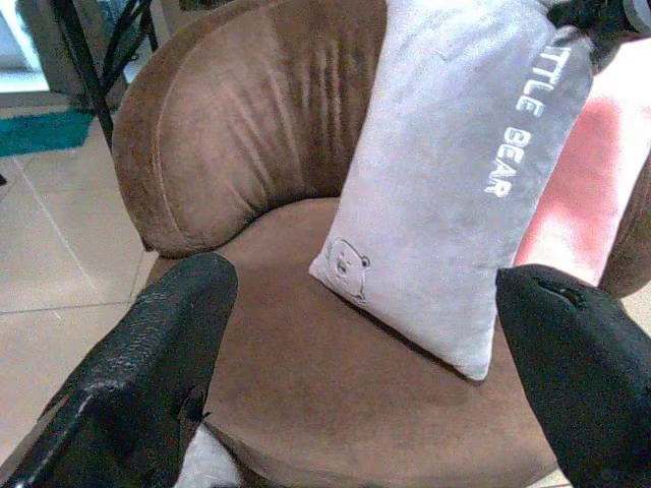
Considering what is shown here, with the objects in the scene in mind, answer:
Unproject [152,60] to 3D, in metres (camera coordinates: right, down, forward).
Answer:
(-0.286, -0.291, 0.649)

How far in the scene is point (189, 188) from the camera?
640mm

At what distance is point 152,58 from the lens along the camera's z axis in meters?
0.654

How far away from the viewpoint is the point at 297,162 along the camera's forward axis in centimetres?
78.6

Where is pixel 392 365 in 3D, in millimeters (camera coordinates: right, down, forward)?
(78, 159, 545)

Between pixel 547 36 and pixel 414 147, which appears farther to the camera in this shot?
pixel 414 147

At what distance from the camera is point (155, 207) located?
0.626m

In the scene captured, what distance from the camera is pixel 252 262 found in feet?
2.254

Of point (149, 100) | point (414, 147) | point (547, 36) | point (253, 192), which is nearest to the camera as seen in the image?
point (547, 36)

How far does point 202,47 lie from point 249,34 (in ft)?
0.280

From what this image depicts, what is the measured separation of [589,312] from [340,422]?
1.580 feet

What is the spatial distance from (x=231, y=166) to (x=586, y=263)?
548 millimetres

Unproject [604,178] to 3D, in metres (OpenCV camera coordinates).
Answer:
(0.336, -0.082, 0.511)

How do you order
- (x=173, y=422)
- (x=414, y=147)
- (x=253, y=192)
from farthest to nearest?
(x=253, y=192), (x=414, y=147), (x=173, y=422)

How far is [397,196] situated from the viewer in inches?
18.79

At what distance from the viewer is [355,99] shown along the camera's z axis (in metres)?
0.742

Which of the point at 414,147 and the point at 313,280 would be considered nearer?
the point at 414,147

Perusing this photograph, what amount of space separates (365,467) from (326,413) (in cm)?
7.6

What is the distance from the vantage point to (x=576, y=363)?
2.89 inches

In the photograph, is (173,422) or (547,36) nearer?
(173,422)

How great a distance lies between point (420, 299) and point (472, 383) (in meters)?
0.139

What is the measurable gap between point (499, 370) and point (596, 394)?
525 mm

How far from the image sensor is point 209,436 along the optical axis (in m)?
0.530
